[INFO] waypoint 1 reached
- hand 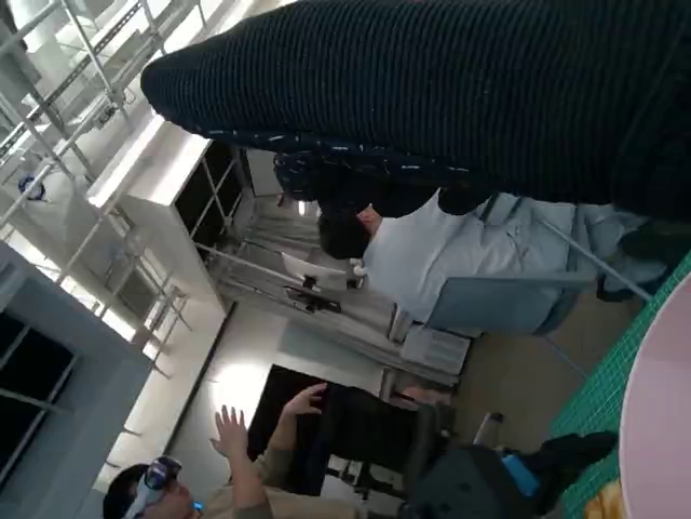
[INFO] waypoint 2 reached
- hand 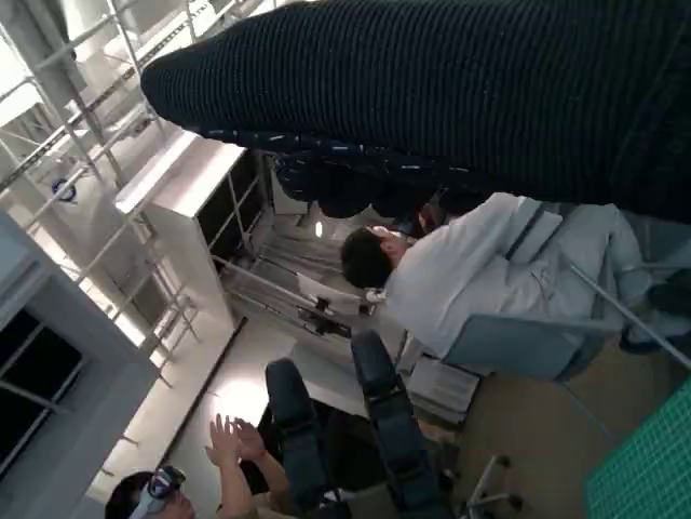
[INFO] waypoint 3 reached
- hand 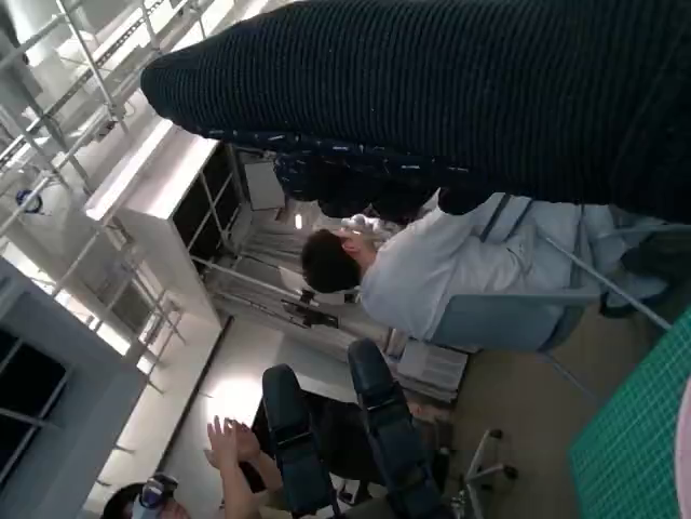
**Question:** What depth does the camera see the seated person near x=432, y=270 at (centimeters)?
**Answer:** 134.0

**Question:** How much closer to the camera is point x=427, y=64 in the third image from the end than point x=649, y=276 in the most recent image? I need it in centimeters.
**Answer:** 142.3

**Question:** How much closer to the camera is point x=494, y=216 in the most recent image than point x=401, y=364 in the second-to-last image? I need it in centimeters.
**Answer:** 301.8

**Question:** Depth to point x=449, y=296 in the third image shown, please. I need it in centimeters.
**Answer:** 130.3

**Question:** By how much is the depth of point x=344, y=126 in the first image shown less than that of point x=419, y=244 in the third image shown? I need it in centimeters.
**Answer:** 126.3

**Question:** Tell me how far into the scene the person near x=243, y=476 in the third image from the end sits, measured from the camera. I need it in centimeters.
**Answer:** 100.3

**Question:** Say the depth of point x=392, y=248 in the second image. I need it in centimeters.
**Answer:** 154.5

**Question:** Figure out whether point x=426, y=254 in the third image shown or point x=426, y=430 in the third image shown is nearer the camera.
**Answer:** point x=426, y=254 in the third image shown

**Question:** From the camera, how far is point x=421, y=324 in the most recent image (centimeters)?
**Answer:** 139.0

